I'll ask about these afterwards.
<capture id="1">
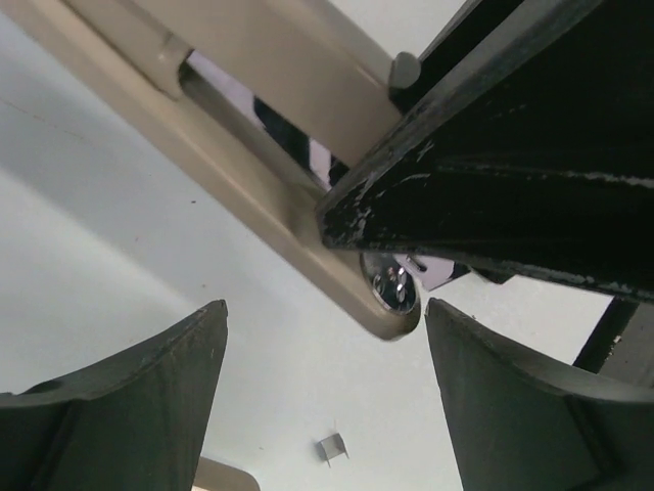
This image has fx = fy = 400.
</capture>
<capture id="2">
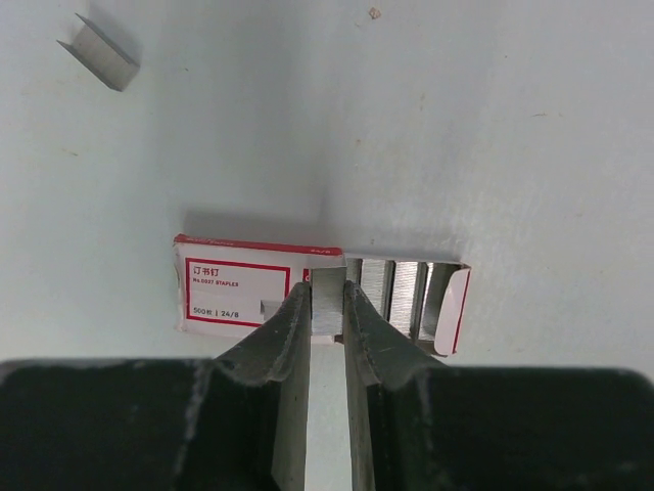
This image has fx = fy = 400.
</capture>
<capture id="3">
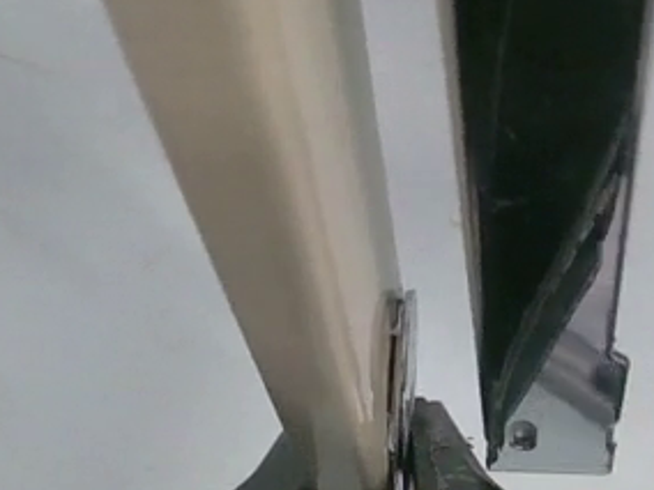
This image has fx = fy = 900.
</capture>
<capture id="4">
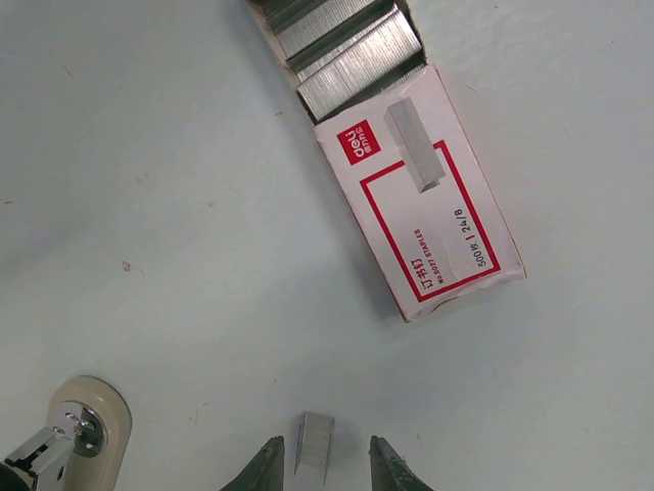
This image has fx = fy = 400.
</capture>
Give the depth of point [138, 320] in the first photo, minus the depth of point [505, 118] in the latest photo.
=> 10.0 centimetres
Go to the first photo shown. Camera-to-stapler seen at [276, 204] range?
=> 10.3 centimetres
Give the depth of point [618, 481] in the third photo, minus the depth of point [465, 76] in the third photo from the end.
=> 7.2 centimetres
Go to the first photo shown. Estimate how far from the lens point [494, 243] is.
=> 8.4 centimetres
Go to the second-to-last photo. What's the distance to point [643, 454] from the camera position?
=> 22.1 centimetres
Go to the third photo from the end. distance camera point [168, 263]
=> 17.1 centimetres
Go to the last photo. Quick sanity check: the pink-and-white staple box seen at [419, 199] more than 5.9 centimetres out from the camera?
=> yes
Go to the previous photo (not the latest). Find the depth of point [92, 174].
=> 21.7 centimetres
